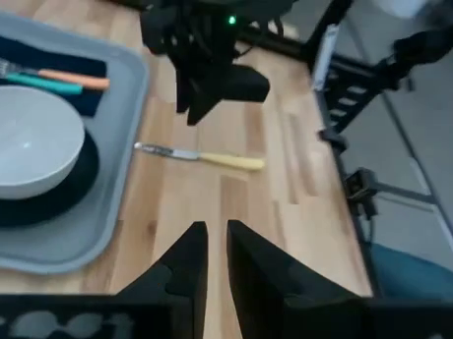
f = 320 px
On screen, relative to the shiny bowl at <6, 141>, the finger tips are lower.
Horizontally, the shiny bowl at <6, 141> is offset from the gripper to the left.
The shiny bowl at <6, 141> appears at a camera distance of 39.9 cm.
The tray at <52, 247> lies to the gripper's left.
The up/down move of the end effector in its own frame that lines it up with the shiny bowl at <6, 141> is 3.5 cm down.
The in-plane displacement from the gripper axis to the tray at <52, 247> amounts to 17.2 cm left and 14.4 cm down.
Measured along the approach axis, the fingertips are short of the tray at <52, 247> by 22.3 cm.
